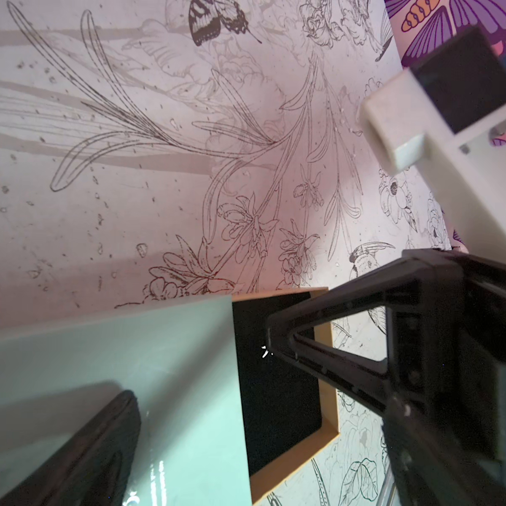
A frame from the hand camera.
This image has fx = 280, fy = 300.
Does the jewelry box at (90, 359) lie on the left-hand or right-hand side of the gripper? Left.
